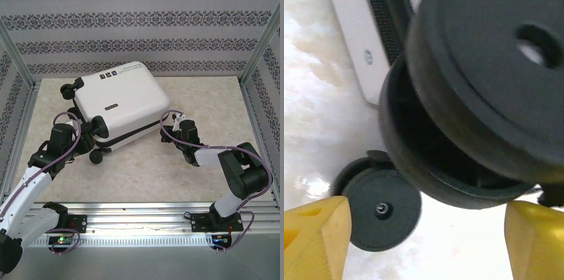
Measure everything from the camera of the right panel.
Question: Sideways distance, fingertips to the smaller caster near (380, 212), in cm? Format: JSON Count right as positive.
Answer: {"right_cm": -3.2}

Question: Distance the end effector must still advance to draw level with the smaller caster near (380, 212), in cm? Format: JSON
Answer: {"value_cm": 7.9}

